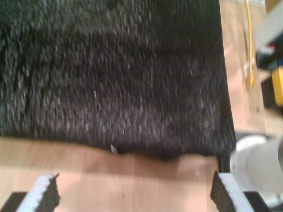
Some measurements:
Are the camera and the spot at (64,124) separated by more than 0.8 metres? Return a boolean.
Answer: False
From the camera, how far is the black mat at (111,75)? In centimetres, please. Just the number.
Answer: 39.2
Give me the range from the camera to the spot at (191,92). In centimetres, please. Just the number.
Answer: 41.3
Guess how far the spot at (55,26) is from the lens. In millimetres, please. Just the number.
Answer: 415
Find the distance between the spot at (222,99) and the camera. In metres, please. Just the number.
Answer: 0.425
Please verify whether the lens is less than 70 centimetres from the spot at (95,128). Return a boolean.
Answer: True
